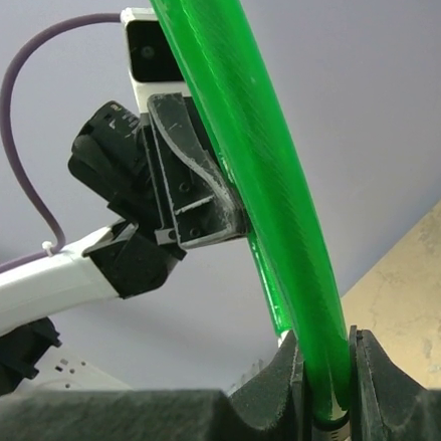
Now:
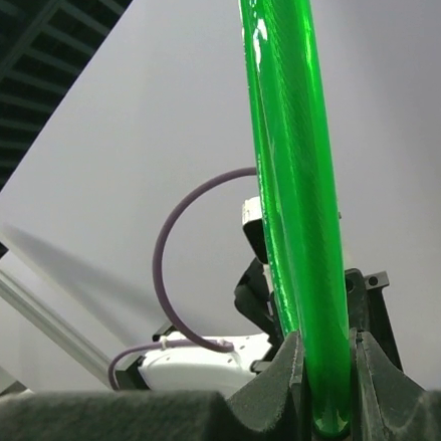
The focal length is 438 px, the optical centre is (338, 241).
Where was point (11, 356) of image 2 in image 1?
out of view
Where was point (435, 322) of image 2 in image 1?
hidden
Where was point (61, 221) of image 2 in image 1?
out of view
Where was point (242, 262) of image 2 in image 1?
[95, 199]
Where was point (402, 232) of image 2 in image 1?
hidden
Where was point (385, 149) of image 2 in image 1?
hidden
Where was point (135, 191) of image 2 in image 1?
out of view
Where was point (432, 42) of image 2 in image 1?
out of view
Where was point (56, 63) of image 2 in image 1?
out of view
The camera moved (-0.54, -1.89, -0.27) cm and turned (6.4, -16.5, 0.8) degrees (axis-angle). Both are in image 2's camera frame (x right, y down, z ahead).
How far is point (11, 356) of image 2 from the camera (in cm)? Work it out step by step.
Match in image 1: out of view, so can't triangulate
Depth by eye ≈ 100.7 cm
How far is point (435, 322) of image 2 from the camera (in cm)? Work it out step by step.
Match in image 1: hidden, so can't triangulate
Depth by eye ≈ 84.1 cm
